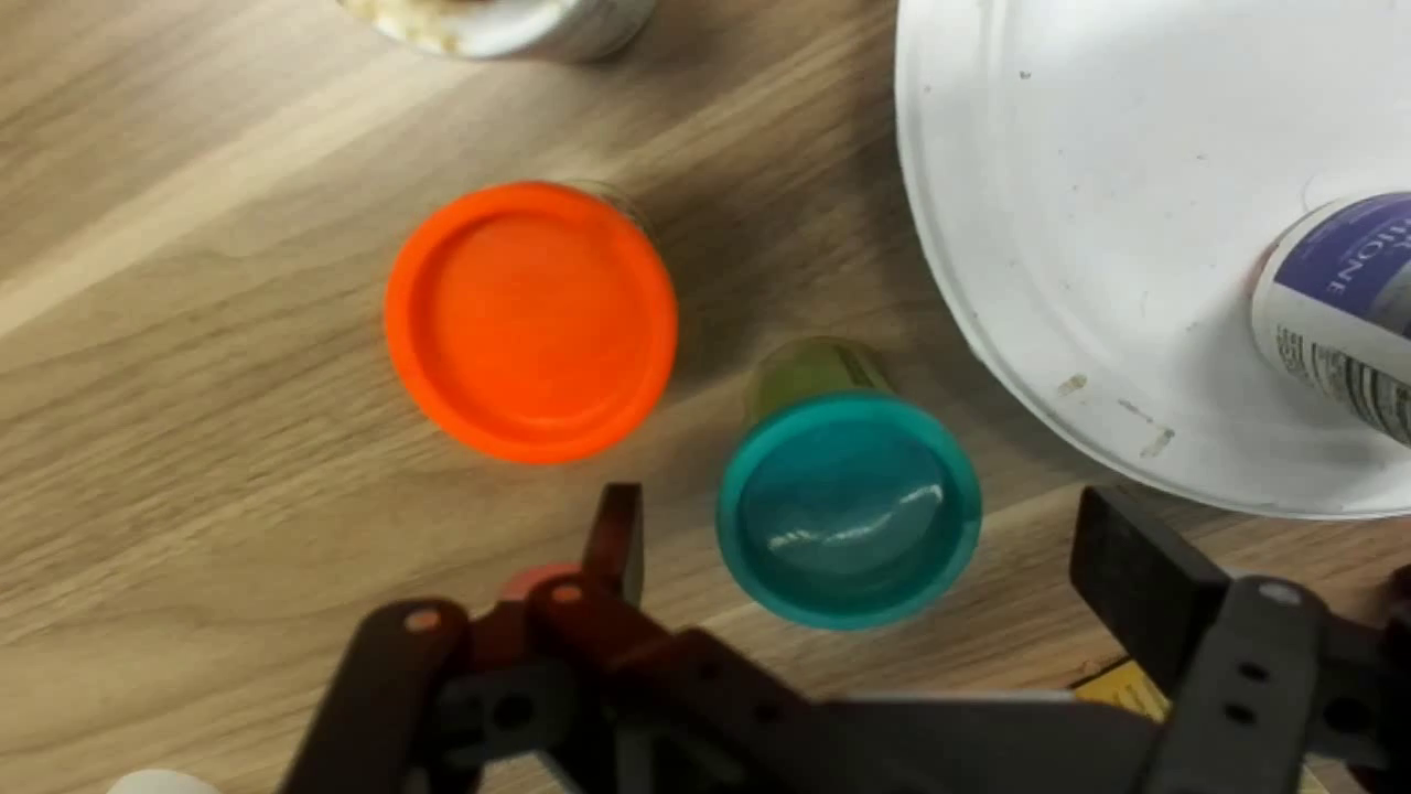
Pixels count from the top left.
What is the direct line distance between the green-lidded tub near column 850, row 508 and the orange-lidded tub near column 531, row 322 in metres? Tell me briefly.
0.071 m
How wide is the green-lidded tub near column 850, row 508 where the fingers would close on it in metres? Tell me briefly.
About 0.050 m, judging by the image.
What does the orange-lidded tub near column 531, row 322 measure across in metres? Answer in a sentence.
My estimate is 0.051 m.
